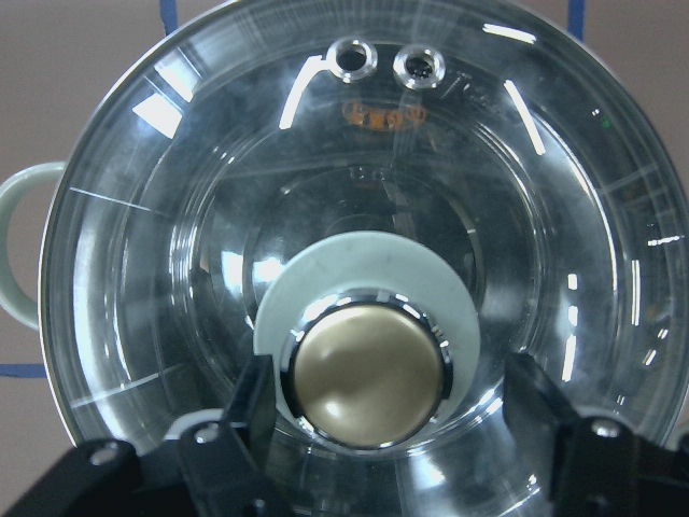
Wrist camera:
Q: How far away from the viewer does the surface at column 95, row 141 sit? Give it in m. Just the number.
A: 0.168
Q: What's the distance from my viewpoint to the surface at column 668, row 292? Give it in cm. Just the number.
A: 17.5
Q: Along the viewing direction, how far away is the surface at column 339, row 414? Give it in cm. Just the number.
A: 12.6
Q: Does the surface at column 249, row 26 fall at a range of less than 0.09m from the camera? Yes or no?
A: No.
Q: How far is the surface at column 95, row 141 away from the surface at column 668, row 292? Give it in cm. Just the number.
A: 20.3
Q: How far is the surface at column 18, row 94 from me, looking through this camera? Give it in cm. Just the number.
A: 30.9
